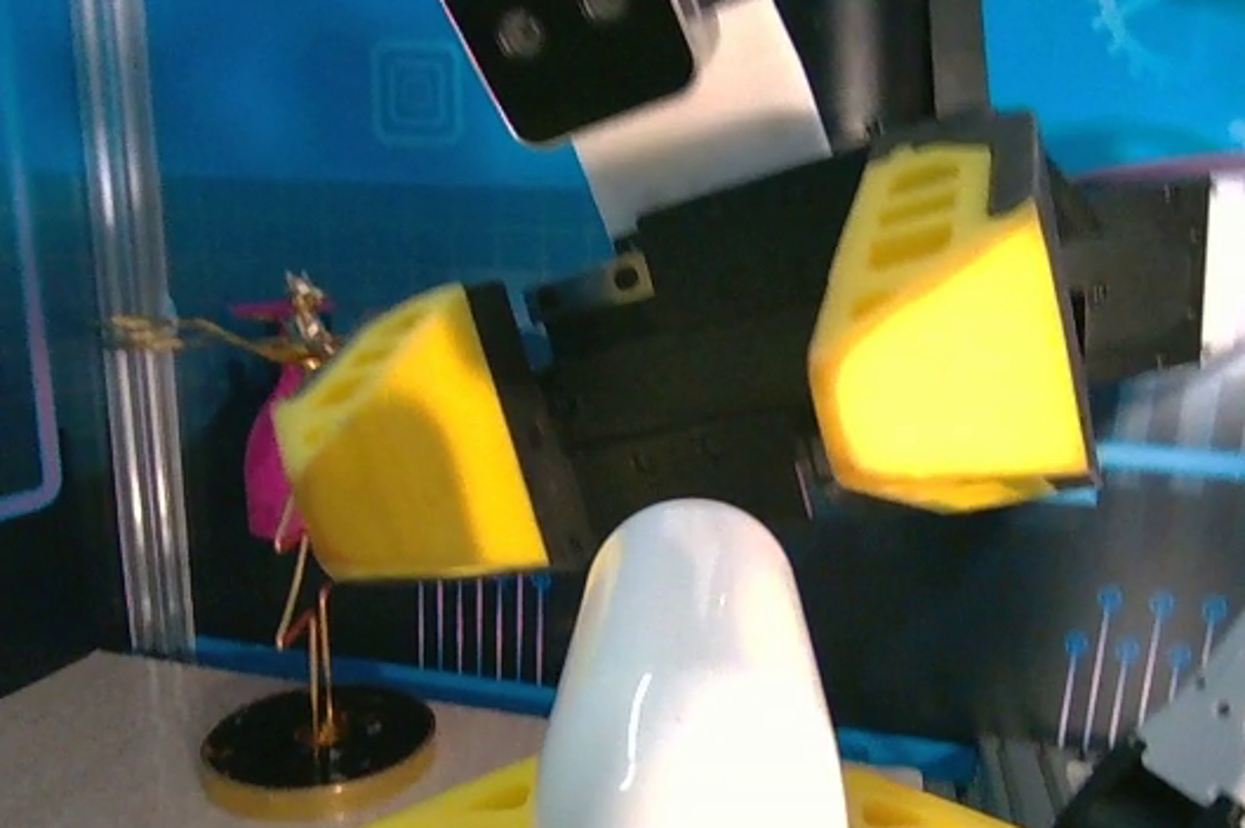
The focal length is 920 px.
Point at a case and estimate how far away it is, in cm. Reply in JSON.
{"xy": [690, 765], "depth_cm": 5.5}
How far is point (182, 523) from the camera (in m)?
0.828
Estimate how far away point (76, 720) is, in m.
0.677
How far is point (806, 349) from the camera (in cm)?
17.7
